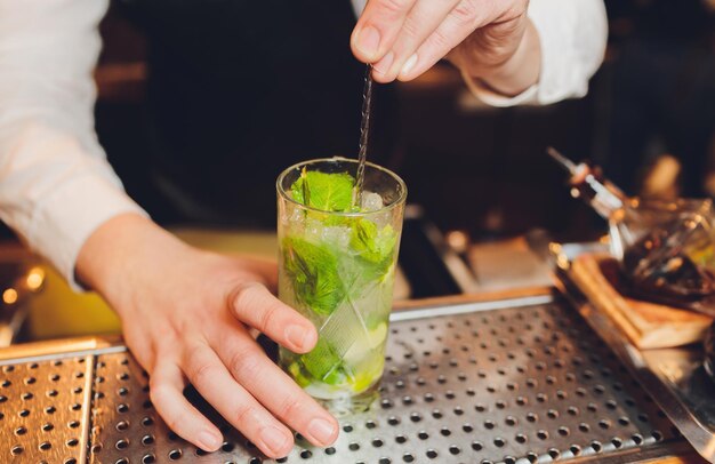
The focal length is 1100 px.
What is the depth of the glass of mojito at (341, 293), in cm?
62.7
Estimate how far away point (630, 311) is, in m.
0.72
